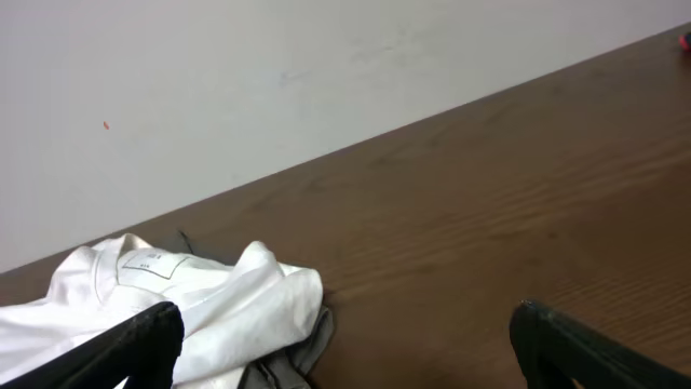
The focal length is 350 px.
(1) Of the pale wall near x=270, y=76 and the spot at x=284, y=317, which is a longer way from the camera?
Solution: The pale wall near x=270, y=76.
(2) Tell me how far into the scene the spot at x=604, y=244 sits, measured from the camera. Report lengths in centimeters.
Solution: About 30.3 cm.
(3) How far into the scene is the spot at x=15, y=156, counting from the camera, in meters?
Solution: About 0.508 m.
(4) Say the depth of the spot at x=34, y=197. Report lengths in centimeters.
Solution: About 53.7 cm.
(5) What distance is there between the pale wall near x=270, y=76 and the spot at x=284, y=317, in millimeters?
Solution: About 409 mm.
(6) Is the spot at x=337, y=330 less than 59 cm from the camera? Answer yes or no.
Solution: Yes.
